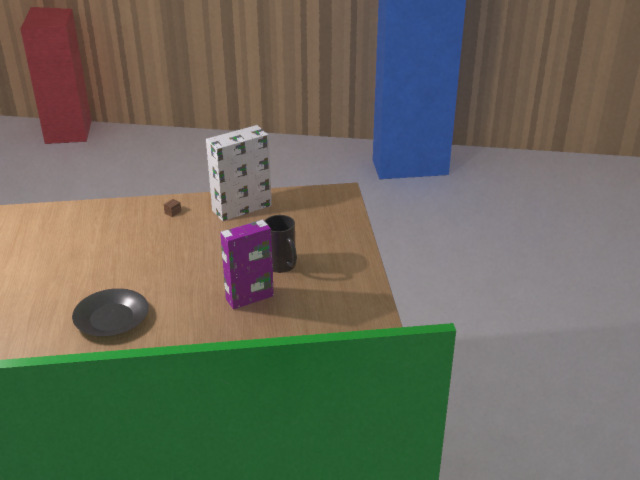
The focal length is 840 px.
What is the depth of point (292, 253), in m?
1.896
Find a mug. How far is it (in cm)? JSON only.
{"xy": [282, 242], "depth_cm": 190.7}
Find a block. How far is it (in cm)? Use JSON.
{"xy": [172, 207], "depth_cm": 214.0}
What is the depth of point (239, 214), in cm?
215.4
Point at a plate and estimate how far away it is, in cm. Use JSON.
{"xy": [110, 312], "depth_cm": 183.0}
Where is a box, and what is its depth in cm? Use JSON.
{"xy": [247, 264], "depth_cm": 179.7}
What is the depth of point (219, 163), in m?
2.043
